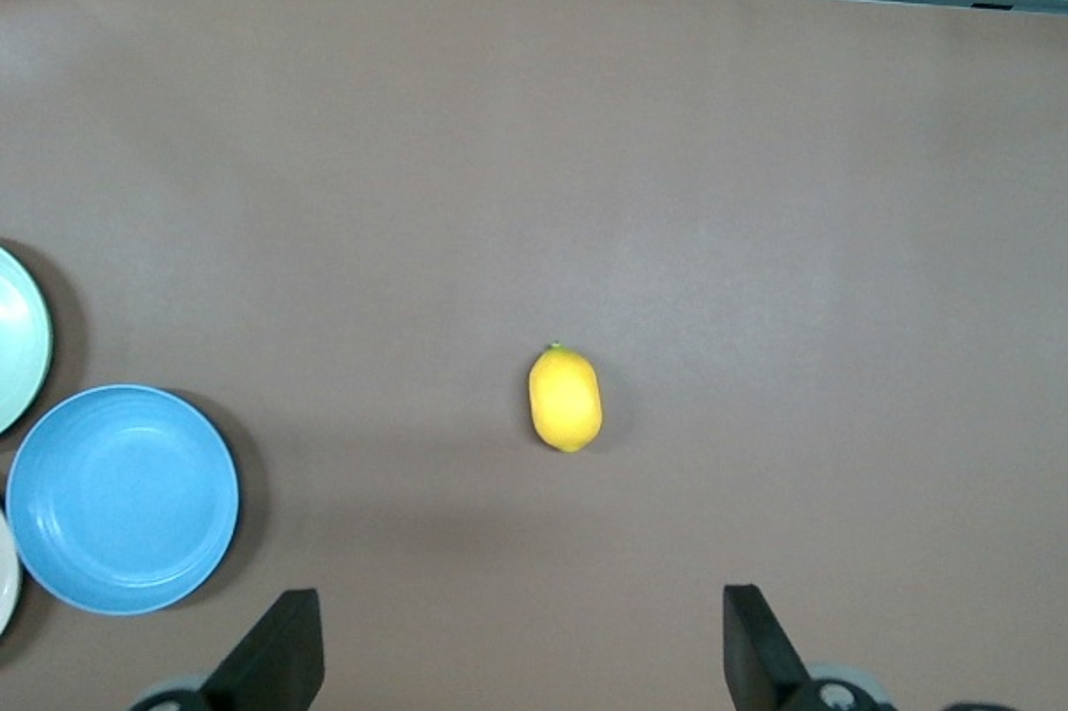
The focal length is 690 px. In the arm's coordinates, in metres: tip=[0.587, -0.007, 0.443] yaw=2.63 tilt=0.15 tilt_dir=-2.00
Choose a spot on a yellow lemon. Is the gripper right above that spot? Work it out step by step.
Yellow lemon: at (567, 413)
Where the gripper would land: (558, 435)
Gap right in the image ≈ 0.008 m
Gap up in the image ≈ 0.017 m
Image right, in the arm's axes = (cos(yaw), sin(yaw)) = (cos(2.63), sin(2.63)) = (-0.872, 0.490)
Image up, in the arm's axes = (-sin(yaw), cos(yaw)) = (-0.490, -0.872)
Move = gap right * image right + gap up * image up = 0.008 * (-0.872, 0.490) + 0.017 * (-0.490, -0.872) = (-0.015, -0.011) m
Goal = tip + move = (0.587, -0.007) + (-0.015, -0.011) = (0.572, -0.018) m
Length of the move = sqrt((-0.015)^2 + (-0.011)^2) = 0.019 m
Lined up (within 0.02 m)? 0.019 < 0.02, so yes
